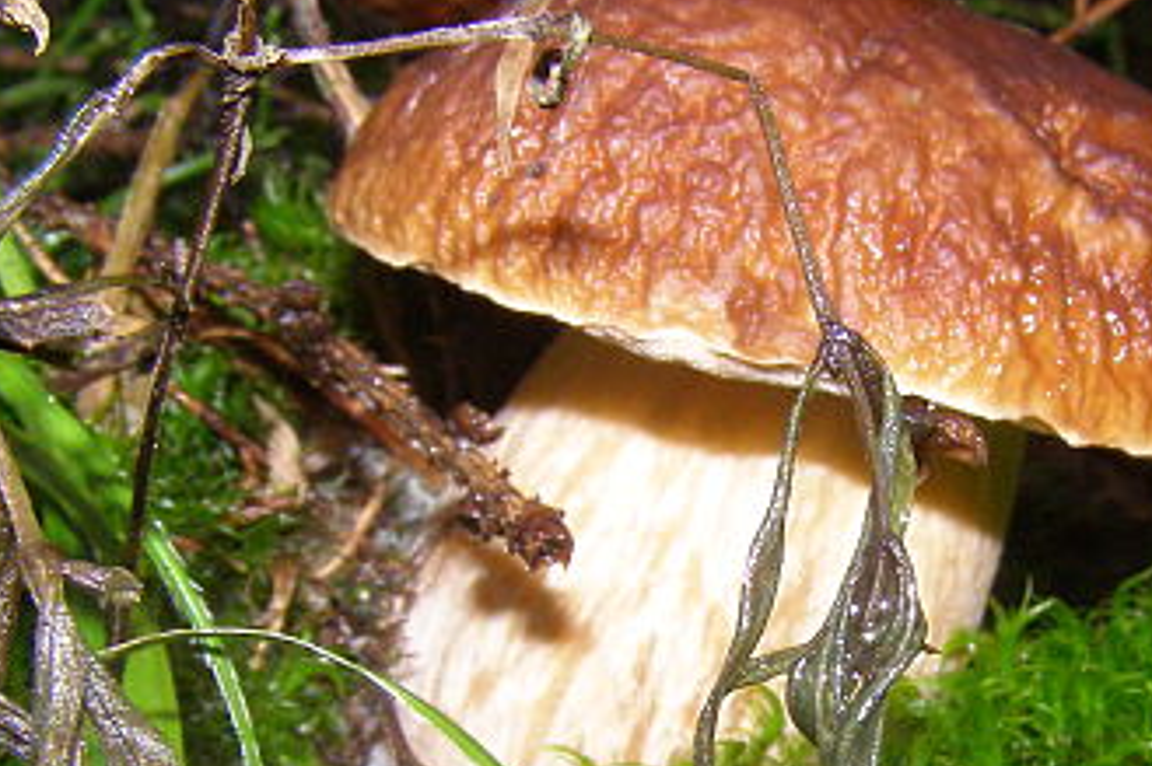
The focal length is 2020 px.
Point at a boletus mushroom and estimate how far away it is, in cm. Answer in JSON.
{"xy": [719, 327], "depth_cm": 19.4}
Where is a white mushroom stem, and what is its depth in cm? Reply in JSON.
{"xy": [639, 592], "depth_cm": 23.3}
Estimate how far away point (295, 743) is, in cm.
24.8
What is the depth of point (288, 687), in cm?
24.8
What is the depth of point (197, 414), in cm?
26.0
